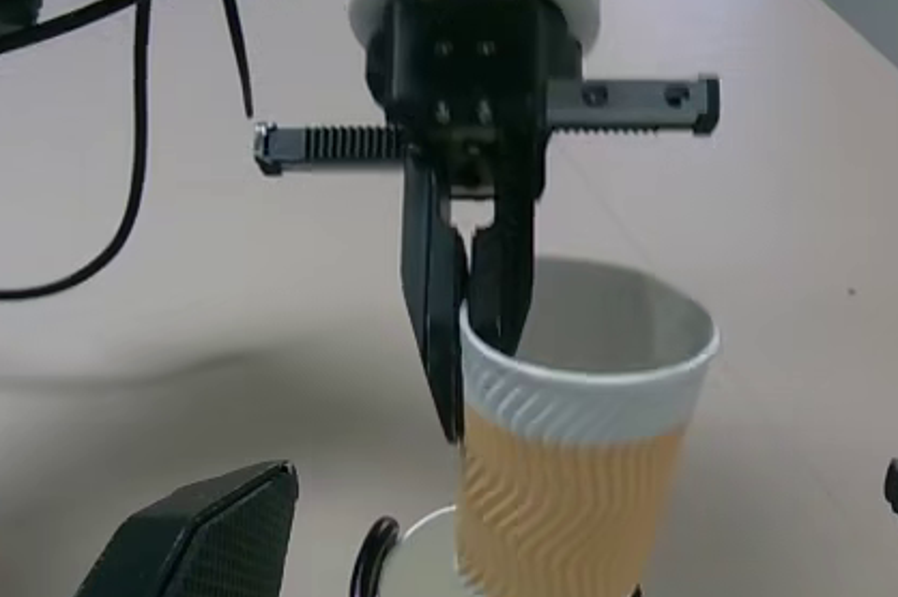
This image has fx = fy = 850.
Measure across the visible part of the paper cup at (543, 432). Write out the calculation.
Real span ≈ 5.3 cm
Endpoints: (468, 407), (671, 475)
Apparent span = √((671 − 468)² + (475 − 407)²) = 214 px
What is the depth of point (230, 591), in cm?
8.1
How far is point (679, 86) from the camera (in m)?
0.206
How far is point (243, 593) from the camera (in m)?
0.085
